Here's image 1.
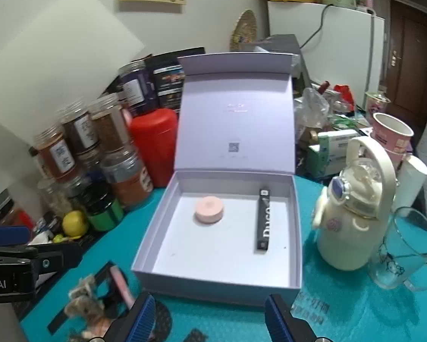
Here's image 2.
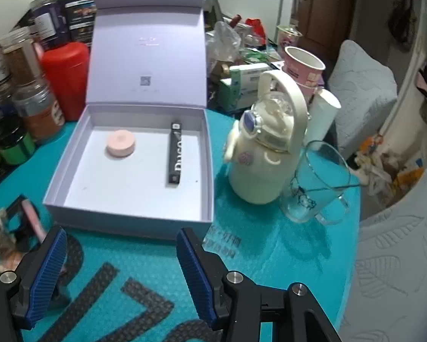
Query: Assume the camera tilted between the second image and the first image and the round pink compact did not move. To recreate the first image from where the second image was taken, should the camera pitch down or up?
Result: up
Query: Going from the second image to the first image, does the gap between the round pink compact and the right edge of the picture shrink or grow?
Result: shrink
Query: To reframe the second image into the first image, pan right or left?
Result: left
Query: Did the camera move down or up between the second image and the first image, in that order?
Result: up
